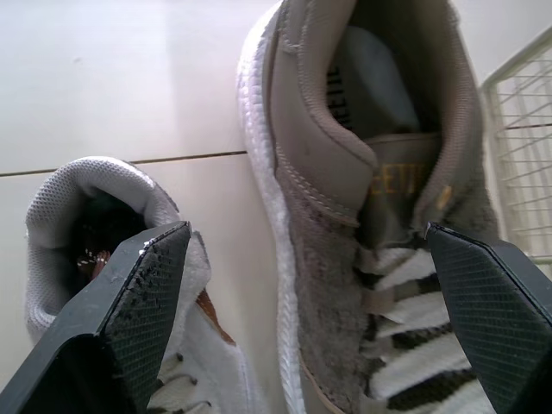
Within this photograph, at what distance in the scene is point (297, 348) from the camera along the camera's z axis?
0.16 m

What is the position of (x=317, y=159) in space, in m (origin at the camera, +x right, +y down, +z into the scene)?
(0.012, -0.014, 0.108)

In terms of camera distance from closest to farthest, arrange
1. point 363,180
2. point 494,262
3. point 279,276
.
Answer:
point 494,262
point 363,180
point 279,276

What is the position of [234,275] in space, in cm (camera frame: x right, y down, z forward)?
(-2.3, 3.6, 17.5)

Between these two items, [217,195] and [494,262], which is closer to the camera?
[494,262]

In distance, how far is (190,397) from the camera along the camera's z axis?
0.405 feet

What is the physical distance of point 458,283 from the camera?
0.274 feet

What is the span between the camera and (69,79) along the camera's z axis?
184 millimetres

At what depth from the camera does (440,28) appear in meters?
0.11

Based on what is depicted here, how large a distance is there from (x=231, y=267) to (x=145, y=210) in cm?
6.6

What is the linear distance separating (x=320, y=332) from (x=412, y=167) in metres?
0.07

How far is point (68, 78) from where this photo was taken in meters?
0.18

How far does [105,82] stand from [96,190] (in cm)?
9.0

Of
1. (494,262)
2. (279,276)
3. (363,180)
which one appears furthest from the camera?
(279,276)

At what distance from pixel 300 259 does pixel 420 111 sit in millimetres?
67

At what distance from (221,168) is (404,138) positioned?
0.346 feet

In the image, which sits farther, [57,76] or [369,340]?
[57,76]

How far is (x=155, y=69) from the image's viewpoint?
0.627ft

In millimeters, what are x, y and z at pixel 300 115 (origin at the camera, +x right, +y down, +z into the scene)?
(7, -29, 109)

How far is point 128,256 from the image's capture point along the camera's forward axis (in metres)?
0.07

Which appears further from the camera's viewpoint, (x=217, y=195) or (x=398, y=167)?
(x=217, y=195)

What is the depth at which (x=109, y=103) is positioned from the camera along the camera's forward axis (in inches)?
7.24

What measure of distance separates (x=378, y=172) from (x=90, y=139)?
5.96 inches
